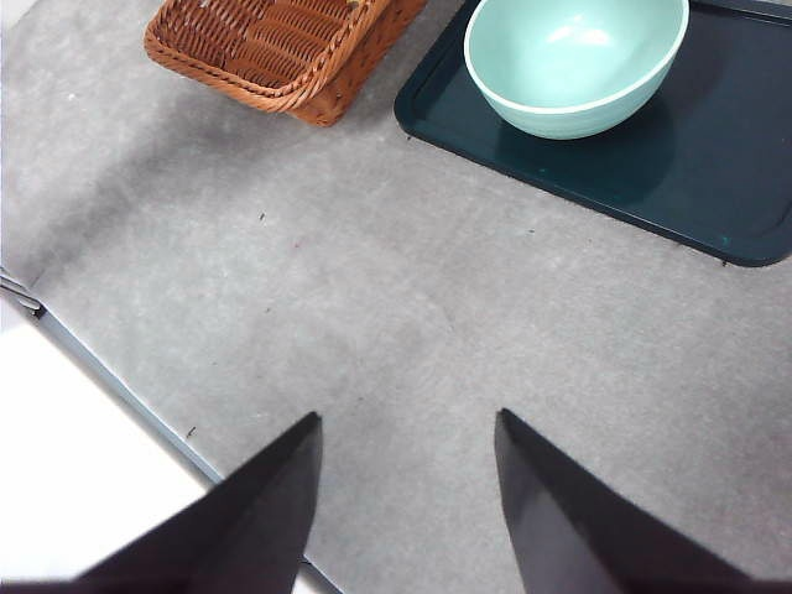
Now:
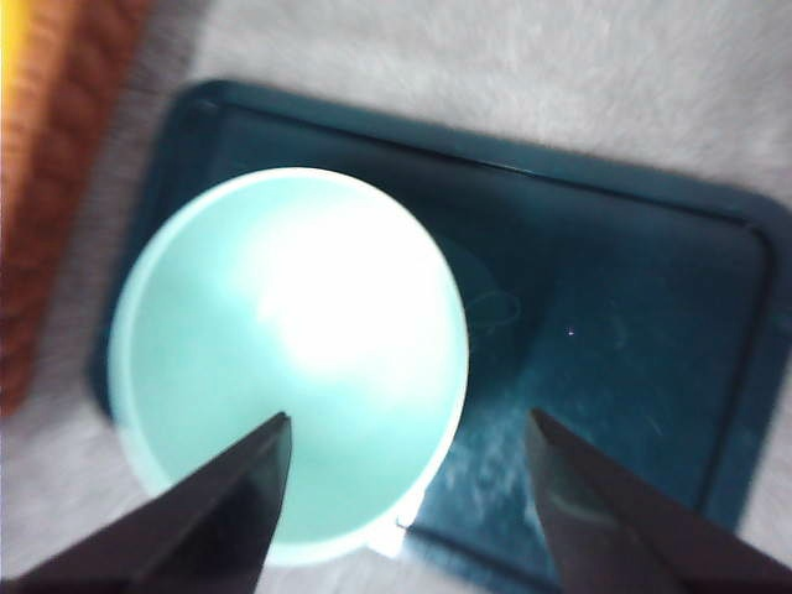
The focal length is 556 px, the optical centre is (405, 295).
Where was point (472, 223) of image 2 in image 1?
hidden
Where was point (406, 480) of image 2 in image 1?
[632, 90]
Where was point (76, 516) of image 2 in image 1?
[354, 182]
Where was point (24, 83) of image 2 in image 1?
out of view
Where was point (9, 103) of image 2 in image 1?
out of view
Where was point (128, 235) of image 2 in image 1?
[443, 33]
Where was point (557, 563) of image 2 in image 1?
on the gripper
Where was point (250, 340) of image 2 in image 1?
[519, 75]
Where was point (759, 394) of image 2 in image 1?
out of view
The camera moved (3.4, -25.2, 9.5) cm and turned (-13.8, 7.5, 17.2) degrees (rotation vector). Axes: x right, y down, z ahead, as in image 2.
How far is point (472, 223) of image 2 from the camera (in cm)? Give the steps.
Match in image 1: hidden, so can't triangulate
Estimated depth ~ 21.9 cm
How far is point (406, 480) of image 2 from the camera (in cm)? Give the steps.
Match in image 1: (632, 90)
Lens distortion: small
With the camera's turn undone = (632, 90) rotated by (13.8, -7.5, -17.2) degrees = (480, -123)
Parallax in y = -123 - 480 = -603 px
Pixels from centre = -123 - 295 = -418 px
Depth = (focal length * move down - pixels from centre * move ahead) / parallax = (556 * (-25.2) - (-418) * 9.5) / (-603) = (-14011.2 - (-3971)) / (-603) = -10040.2 / (-603) = 16.7 cm
